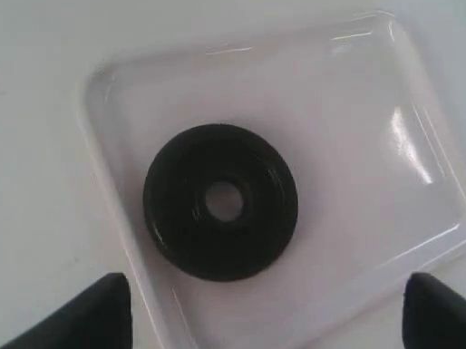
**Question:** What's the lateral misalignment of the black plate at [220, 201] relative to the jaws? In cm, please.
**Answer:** 2.8 cm to the left.

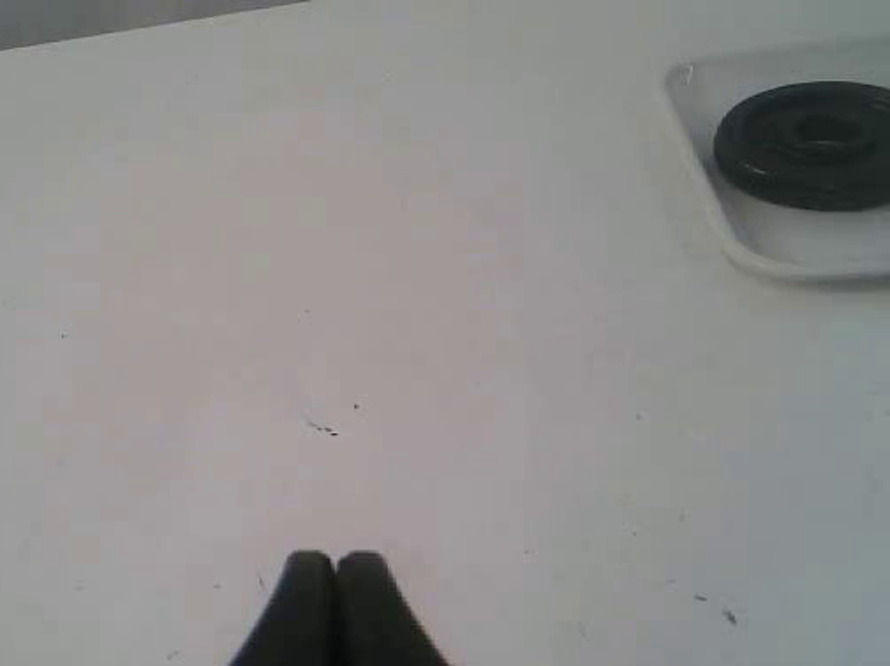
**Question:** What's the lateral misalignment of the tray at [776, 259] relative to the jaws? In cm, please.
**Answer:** 18.5 cm to the right.

